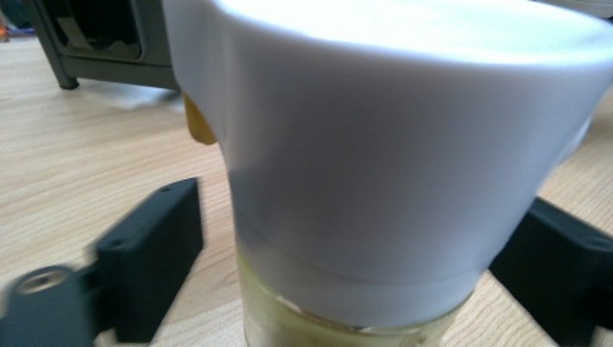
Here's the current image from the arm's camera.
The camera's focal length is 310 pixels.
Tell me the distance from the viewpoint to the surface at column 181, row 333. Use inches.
6

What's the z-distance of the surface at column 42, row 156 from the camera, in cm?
26

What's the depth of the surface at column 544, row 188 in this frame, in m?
0.27

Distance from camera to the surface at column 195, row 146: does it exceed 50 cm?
no

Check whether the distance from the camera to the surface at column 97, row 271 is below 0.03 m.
no

